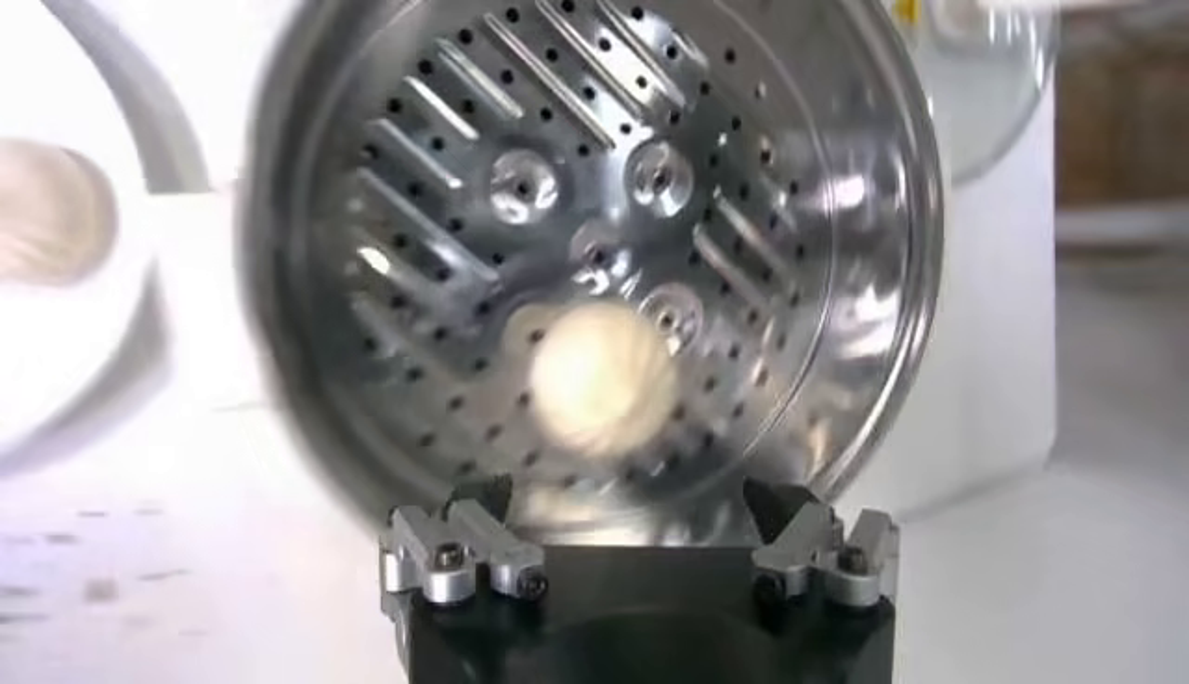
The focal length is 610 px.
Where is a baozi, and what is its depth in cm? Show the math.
Pixel: (599, 378)
Edges: (532, 350), (669, 408)
Size in the image = √((669 - 532)² + (408 - 350)²) = 149 px
Physical size ≈ 7.4 cm
Depth = focal length · physical size / size in the image = 610 · 7.4 / 149 = 30.3 cm
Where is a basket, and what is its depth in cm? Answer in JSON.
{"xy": [818, 188], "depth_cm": 34.3}
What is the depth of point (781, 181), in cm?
34.1
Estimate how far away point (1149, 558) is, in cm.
46.8
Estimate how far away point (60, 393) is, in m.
0.364
